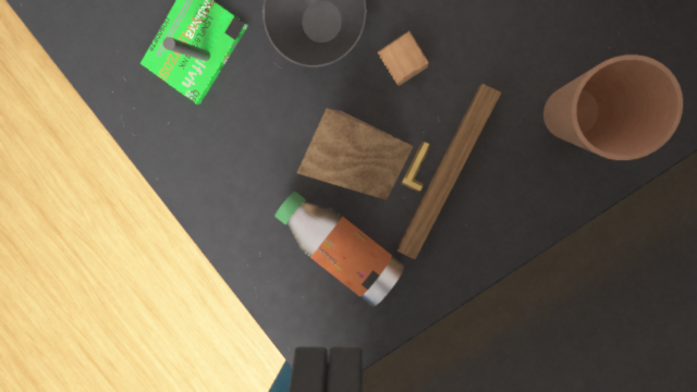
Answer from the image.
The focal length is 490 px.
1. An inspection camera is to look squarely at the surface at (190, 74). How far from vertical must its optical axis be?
0 deg
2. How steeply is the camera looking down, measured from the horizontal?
79 deg
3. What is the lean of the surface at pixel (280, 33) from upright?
34 deg
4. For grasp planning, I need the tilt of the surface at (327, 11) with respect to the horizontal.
0 deg
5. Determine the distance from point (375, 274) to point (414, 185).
4 inches
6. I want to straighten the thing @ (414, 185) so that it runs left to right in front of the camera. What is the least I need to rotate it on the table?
65 deg
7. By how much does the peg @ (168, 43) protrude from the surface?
3 inches
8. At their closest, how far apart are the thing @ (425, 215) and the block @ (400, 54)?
2 inches
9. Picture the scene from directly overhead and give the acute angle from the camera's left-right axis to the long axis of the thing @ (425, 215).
65 deg
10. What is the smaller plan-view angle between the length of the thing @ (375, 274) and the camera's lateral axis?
38 deg
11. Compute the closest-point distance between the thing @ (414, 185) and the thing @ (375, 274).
2 inches
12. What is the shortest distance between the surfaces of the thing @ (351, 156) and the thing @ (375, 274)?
1 inch
